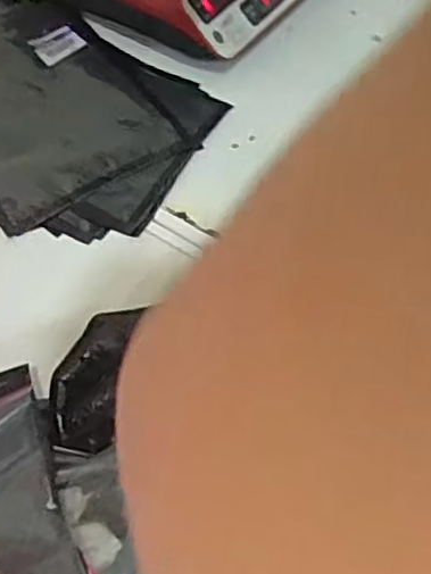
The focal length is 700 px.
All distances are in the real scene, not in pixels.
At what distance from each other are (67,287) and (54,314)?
0.03 meters

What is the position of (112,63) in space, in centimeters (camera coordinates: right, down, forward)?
(-11.4, -24.6, 74.9)

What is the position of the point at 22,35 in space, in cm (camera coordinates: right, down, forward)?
(-21.5, -28.0, 75.7)

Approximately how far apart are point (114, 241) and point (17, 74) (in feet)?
0.82

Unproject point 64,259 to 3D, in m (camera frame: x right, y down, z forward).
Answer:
(-0.134, -0.025, 0.610)

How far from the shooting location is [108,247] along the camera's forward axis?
615mm

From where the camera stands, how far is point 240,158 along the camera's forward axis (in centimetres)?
68.9

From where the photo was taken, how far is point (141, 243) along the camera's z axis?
61.9 centimetres

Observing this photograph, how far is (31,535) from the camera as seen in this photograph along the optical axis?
1.405ft

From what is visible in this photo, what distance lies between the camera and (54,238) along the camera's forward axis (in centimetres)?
61.9

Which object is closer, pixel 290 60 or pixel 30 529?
pixel 30 529

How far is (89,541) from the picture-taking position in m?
0.47

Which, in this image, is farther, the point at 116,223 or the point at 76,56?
the point at 76,56

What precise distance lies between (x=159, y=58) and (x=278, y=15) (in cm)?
14.3

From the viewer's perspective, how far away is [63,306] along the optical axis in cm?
58.3

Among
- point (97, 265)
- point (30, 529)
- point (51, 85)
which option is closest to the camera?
point (30, 529)

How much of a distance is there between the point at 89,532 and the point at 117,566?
3.0 centimetres

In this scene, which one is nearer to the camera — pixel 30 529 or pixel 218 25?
pixel 30 529

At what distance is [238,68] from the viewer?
2.482ft

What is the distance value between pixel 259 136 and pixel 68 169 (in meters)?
0.19

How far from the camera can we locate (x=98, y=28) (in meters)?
0.78

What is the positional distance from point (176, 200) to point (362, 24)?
353 mm

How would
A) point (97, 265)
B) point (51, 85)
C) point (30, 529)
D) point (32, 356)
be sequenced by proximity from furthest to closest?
point (51, 85) → point (97, 265) → point (32, 356) → point (30, 529)
